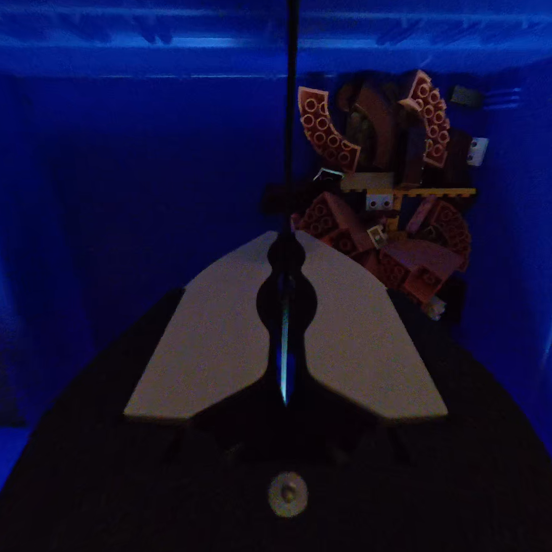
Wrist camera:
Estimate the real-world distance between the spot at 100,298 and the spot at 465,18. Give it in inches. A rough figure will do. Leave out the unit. 9
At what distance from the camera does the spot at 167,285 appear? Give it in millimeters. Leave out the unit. 228
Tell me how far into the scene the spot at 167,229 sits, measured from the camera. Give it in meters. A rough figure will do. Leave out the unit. 0.21
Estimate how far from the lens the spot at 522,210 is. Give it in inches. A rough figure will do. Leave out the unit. 7
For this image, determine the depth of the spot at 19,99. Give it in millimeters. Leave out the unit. 175
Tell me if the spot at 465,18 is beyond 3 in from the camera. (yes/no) Yes.
